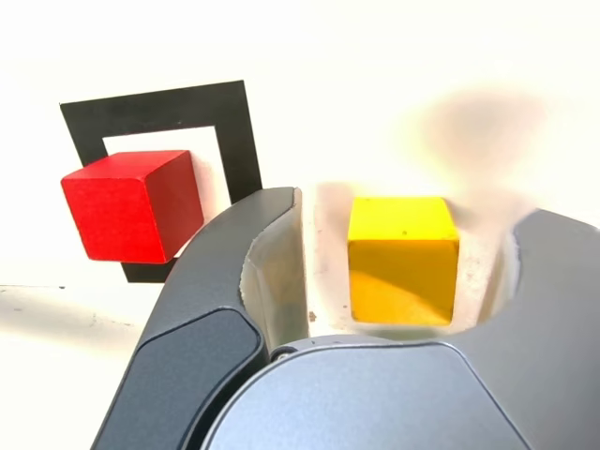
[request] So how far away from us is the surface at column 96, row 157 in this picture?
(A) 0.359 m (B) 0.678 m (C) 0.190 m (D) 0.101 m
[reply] (C)
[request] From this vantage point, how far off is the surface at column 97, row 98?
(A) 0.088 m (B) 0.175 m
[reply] (B)
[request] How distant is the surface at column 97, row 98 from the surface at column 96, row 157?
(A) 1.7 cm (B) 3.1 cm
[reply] (B)
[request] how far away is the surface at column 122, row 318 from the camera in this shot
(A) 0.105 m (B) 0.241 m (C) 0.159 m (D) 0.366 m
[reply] (B)
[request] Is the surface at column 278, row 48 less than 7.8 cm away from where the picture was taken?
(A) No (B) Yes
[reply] (A)
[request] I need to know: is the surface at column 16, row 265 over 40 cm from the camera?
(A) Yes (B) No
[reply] (B)
